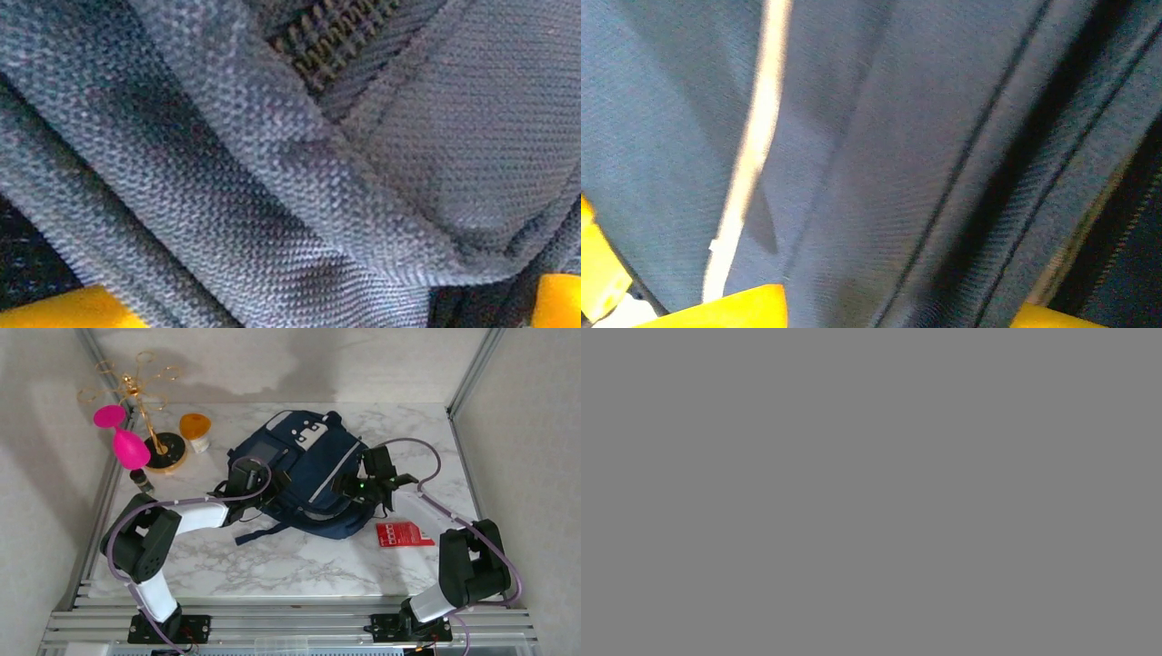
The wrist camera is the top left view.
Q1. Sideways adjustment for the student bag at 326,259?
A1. 0.4 centimeters to the left

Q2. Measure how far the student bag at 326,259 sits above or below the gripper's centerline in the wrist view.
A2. 2.2 centimeters up

